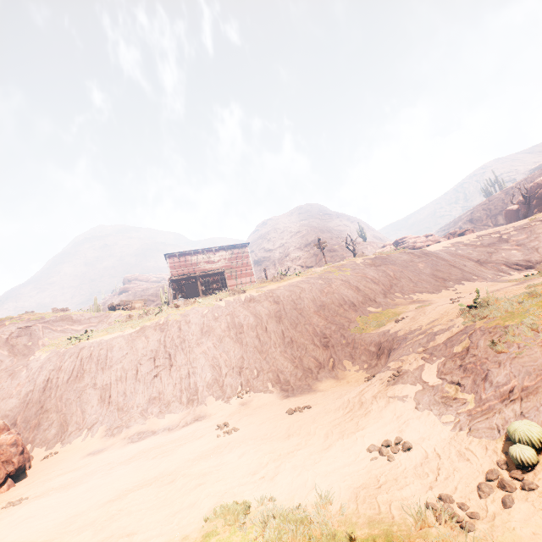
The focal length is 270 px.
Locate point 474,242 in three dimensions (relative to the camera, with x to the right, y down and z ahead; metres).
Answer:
(20.67, -2.88, 27.50)

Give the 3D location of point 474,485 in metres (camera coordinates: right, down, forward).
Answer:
(2.56, 2.69, 3.40)

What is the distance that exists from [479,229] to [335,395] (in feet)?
210

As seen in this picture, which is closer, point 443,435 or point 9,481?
point 443,435

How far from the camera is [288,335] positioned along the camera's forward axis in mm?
14305

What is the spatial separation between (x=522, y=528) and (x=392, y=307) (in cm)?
1287

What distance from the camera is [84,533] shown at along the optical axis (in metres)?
4.59

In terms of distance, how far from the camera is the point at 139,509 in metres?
4.98

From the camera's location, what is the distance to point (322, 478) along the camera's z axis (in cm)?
451

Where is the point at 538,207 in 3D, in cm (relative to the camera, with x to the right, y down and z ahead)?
(3170, -749, 3216)

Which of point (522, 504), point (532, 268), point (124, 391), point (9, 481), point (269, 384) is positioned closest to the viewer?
point (522, 504)

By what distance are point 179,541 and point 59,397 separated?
12712mm

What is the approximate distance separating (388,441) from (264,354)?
905 cm

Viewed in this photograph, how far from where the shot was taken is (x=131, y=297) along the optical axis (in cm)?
6234

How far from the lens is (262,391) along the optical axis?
38.1 ft

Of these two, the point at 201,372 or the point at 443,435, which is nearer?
the point at 443,435

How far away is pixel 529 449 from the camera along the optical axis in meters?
3.27

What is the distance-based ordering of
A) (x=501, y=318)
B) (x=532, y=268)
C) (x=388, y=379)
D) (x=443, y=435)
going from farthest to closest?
(x=532, y=268) > (x=388, y=379) > (x=501, y=318) > (x=443, y=435)

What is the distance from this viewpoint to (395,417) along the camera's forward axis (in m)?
5.65

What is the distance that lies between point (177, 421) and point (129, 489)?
17.1 feet

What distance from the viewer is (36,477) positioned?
27.5 feet

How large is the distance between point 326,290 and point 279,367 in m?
6.45

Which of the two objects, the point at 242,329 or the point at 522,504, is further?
the point at 242,329
